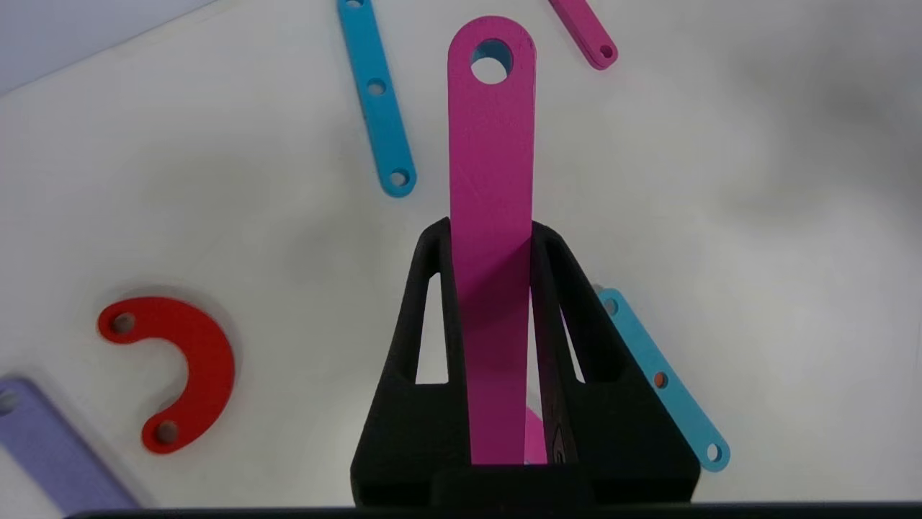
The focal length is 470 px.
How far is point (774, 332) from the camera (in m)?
0.29
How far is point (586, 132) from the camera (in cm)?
28.2
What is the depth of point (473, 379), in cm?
12.5
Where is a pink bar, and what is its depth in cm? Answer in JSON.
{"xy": [491, 180], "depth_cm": 11.0}
